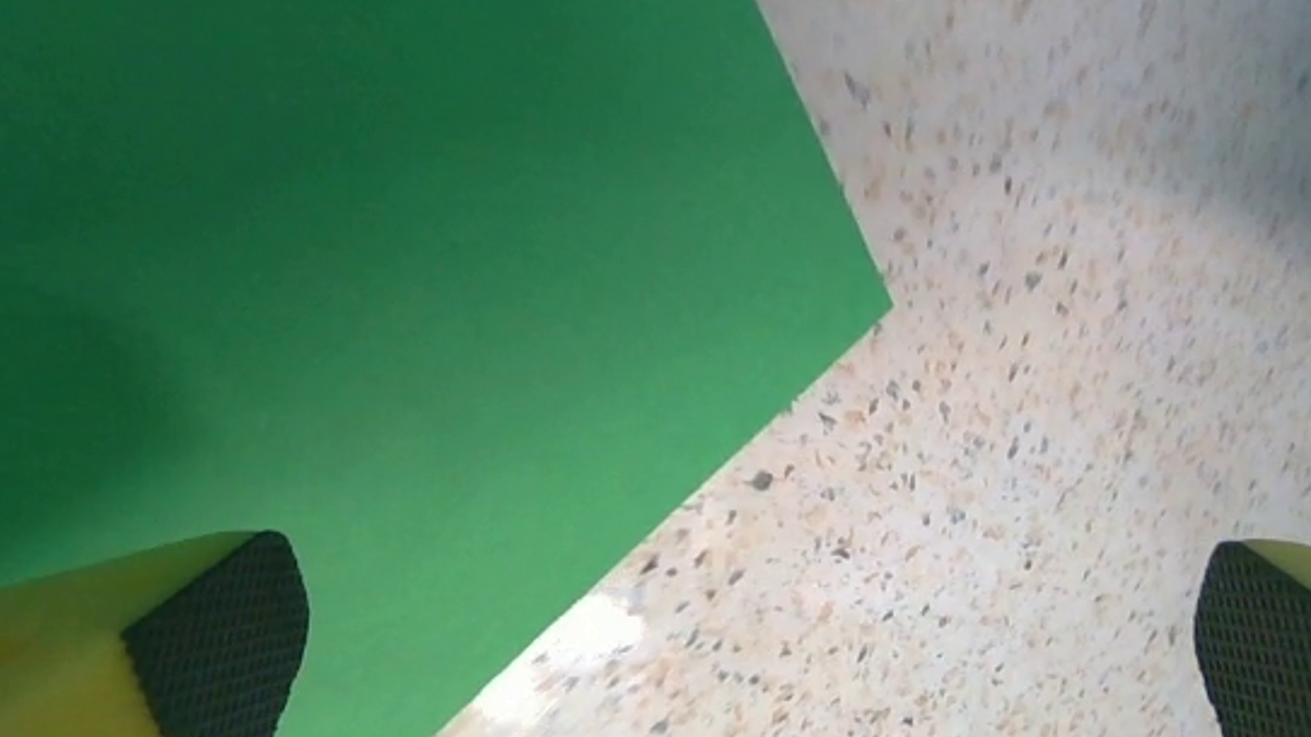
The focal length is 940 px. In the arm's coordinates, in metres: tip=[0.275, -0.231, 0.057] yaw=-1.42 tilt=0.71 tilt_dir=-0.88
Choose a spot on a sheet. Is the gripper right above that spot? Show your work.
Sheet: at (327, 143)
Spot straight below the gripper: (543, 446)
Offset right in the picture ≈ -0.027 m
Offset up in the picture ≈ 0.043 m
Picture right, in the arm's axes = (cos(yaw), sin(yaw)) = (cos(-1.42), sin(-1.42)) = (0.150, -0.989)
Picture up, in the arm's axes = (-sin(yaw), cos(yaw)) = (0.989, 0.150)
Move = offset right · picture right + offset up · picture up = -0.027 · (0.150, -0.989) + 0.043 · (0.989, 0.150) = (0.038, 0.033) m
New position = tip + move = (0.275, -0.231) + (0.038, 0.033) = (0.313, -0.198) m
Length of the move = √(0.038² + 0.033²) = 0.050 m
Lined up (within 0.02 m)? 0.050 ≥ 0.02, so no
